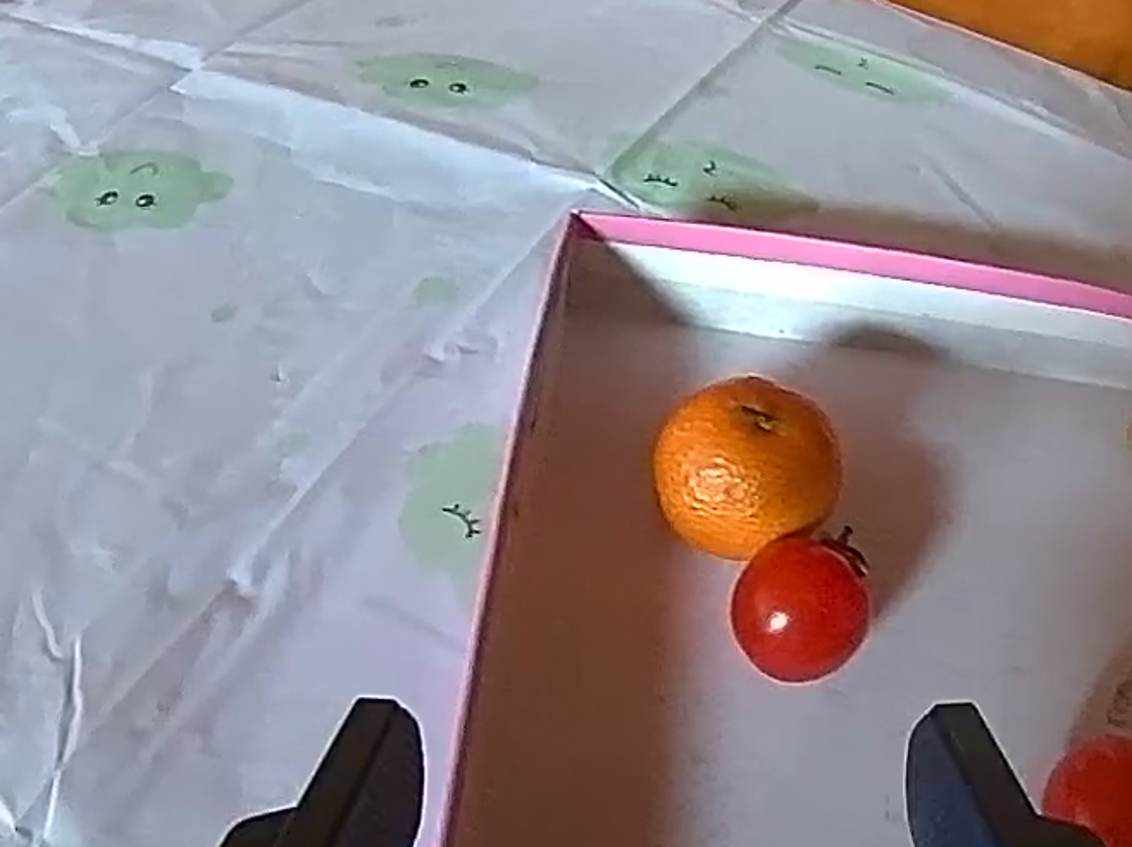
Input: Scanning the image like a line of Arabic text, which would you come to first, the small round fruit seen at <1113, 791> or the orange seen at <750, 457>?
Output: The small round fruit.
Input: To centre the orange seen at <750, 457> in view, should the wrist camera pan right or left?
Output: Right.
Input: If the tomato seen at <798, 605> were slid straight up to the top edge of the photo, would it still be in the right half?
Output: Yes.
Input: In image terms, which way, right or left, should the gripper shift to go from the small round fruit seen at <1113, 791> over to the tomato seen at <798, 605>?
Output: Left.
